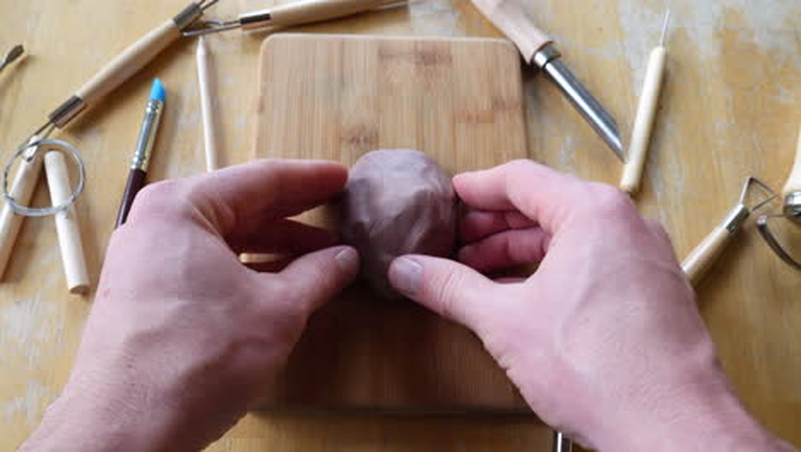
(1) Does the lump of modeling clay at [397, 211] measure less than 10 centimetres from side to side? True or false?
Solution: True
(2) I'm curious how wide the bamboo cutting board at [358, 124] is.
Solution: Approximately 15.9 centimetres.
(3) What is the real-world size of the needle tool at [646, 115] at its longest?
Solution: Maybe 11.7 centimetres.
(4) Do you know how wide the needle tool at [646, 115] is?
Solution: I'd say 1.1 centimetres.
(5) What distance is the needle tool at [646, 115] from the camera at?
Solution: I'd say 54.3 centimetres.
